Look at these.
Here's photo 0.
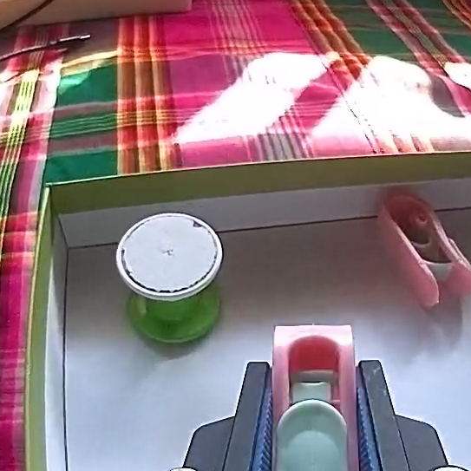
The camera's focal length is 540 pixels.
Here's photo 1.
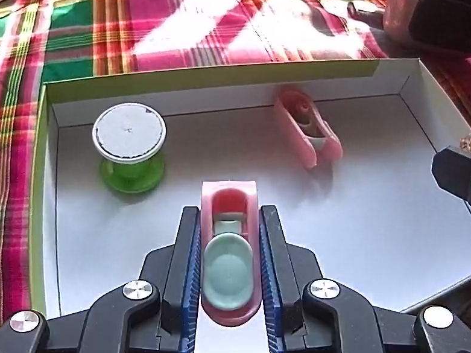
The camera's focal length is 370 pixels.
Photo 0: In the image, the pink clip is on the right.
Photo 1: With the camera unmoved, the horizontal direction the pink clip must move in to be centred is left.
